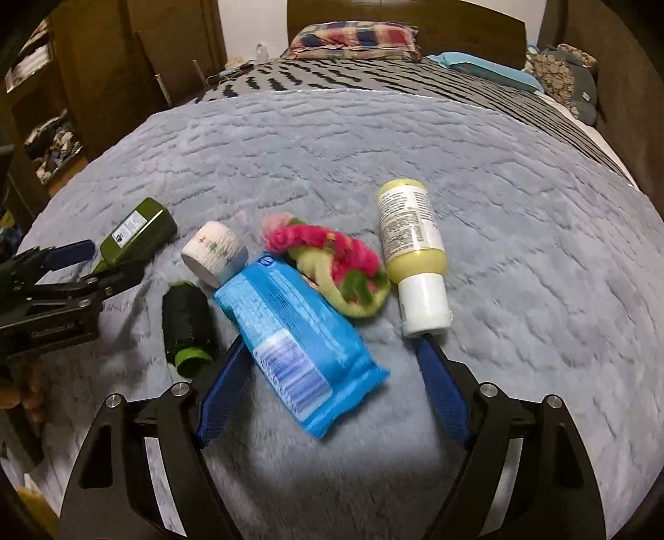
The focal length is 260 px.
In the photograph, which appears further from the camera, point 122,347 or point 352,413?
point 122,347

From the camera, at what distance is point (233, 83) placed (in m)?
0.684

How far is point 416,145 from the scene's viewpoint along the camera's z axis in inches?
8.88

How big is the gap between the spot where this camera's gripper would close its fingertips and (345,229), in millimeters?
69

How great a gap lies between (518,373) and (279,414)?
0.112 metres

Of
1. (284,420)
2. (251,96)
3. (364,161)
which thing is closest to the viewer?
(284,420)

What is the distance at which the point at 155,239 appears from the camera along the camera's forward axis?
0.156 meters

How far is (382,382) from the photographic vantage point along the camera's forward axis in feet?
0.329

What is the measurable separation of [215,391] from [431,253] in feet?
0.334

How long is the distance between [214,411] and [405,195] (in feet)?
0.413

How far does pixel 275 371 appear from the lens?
3.55 inches

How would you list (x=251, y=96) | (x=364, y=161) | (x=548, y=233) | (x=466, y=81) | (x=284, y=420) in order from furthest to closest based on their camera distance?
(x=466, y=81) > (x=251, y=96) > (x=364, y=161) > (x=548, y=233) > (x=284, y=420)

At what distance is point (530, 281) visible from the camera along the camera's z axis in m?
0.121

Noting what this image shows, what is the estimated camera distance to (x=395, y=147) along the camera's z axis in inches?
8.82

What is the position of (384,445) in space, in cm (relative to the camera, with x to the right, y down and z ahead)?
(2.1, 6.8, 8.3)

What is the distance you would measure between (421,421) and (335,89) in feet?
1.677

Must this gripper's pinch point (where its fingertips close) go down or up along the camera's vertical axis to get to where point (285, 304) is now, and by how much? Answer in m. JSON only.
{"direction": "up", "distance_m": 0.023}

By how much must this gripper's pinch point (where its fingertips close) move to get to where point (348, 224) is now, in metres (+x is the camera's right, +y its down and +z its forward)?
(0.010, -0.067, 0.030)

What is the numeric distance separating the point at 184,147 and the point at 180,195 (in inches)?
5.36

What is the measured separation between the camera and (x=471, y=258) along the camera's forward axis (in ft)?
0.443

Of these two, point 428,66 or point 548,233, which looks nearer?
point 548,233

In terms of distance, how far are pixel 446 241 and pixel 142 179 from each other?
1.086 feet

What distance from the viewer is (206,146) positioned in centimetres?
26.7

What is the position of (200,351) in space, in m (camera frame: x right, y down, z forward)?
(-0.056, 0.034, 0.097)

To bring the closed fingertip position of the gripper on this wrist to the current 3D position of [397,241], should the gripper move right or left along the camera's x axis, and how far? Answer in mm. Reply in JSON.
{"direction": "right", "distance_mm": 30}

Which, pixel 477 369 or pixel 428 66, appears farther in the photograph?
pixel 428 66

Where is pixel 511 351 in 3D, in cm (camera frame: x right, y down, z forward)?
(8.8, 3.8, 9.9)
